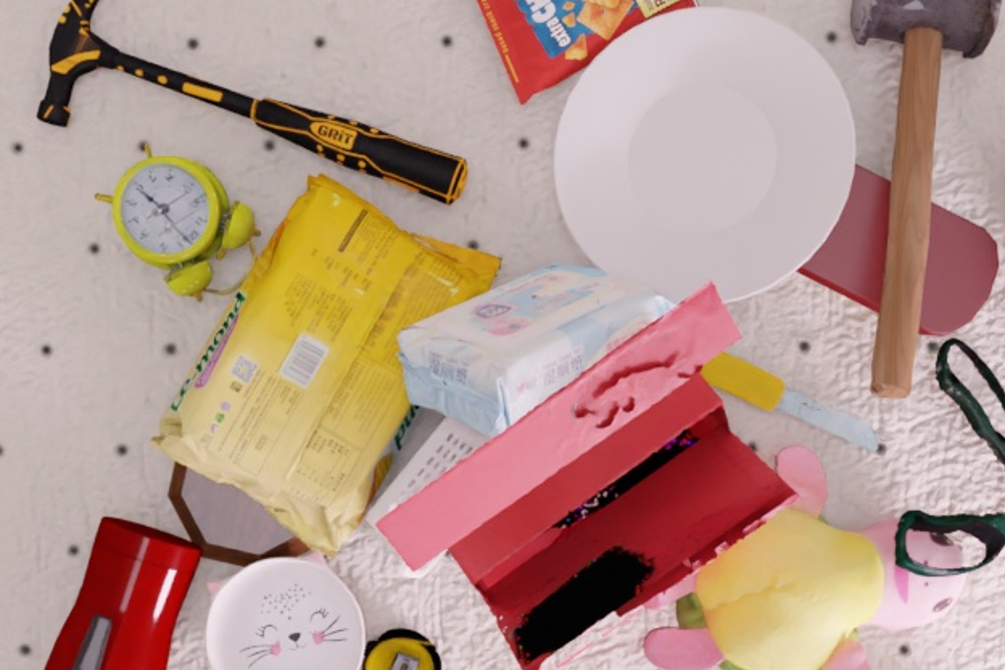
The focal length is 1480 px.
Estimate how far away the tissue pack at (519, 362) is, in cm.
100.1
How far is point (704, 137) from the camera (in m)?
1.03
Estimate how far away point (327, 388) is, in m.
1.00
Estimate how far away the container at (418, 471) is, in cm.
105.7
